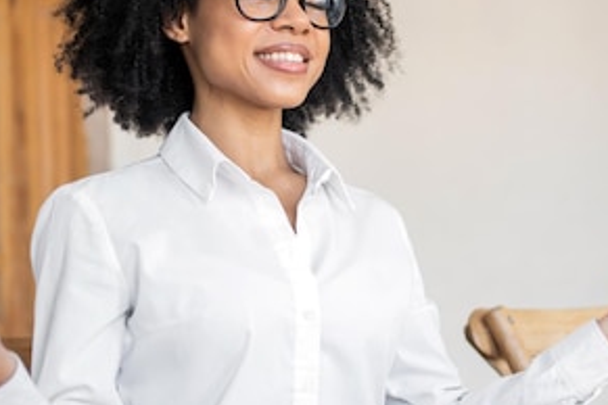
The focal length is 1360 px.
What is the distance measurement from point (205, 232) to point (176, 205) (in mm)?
56

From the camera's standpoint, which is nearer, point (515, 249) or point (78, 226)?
point (78, 226)

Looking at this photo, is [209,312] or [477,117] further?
[477,117]

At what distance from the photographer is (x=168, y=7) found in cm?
198

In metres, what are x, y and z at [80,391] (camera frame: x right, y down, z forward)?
(-0.26, 0.22, 1.59)

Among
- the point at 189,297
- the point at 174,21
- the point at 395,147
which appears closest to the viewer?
the point at 189,297

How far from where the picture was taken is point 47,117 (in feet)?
17.3

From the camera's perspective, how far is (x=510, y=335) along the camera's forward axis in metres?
1.86

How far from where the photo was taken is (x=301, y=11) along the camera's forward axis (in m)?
1.85

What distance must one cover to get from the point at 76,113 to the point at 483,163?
1.76 metres

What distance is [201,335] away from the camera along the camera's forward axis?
166cm

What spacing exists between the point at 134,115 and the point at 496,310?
655 mm

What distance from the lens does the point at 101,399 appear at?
5.27ft

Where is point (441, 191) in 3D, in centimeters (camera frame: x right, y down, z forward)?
(59, -5, 576)

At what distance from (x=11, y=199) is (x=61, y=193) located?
3.59 metres

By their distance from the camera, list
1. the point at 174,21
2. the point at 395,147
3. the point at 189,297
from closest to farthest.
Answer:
the point at 189,297 → the point at 174,21 → the point at 395,147

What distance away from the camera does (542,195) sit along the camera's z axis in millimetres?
5990

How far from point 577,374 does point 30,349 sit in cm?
71

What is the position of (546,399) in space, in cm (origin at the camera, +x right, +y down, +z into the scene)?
(29, 23, 158)

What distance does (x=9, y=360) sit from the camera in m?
1.20

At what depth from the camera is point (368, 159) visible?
5.60m

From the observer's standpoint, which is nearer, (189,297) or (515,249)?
(189,297)

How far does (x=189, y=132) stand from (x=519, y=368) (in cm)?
56
